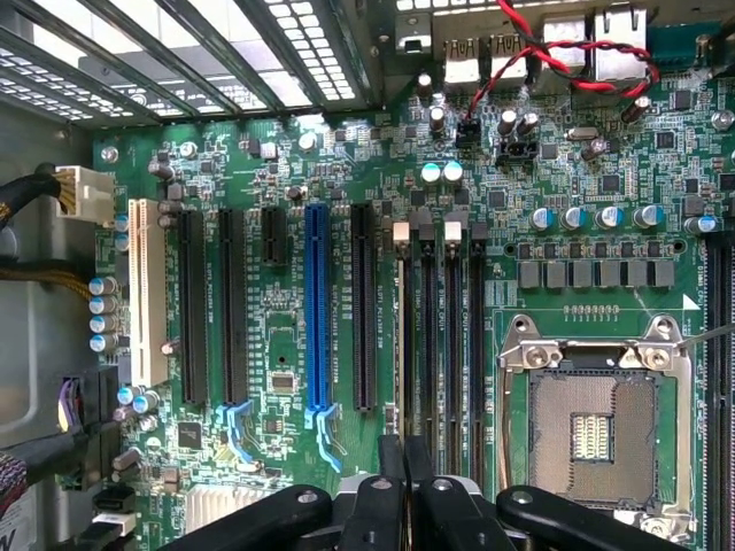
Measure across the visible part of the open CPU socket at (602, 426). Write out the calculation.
Real size ≈ 6.5 cm
Endpoints: (528, 426), (690, 427)
Apparent size = √((690 − 528)² + (427 − 426)²) = 162 px
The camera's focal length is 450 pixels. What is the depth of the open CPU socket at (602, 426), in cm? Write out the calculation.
Distance from the camera = focal length × real size / apparent size = 450 × 6.5 / 162 = 18.1 cm
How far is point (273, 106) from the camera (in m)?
0.200
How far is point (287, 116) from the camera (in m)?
0.210
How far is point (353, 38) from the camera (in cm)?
14.4
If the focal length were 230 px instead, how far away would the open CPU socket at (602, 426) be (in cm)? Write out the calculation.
Distance from the camera = focal length × real size / apparent size = 230 × 6.5 / 162 = 9.2 cm
